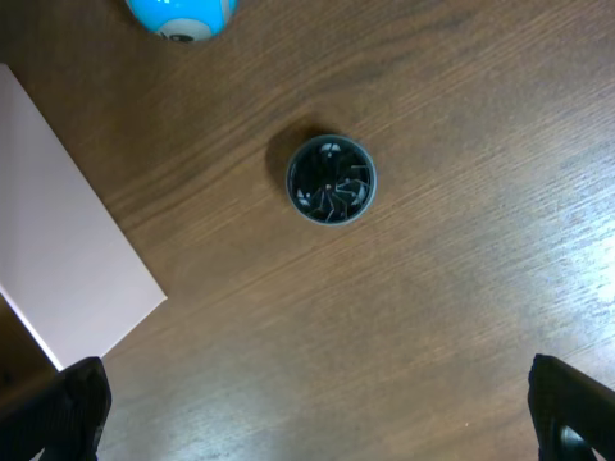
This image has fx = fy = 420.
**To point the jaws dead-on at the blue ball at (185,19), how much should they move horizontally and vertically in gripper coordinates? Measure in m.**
0.061 meters left and 0.080 meters up

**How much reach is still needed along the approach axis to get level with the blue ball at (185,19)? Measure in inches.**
6.1 inches

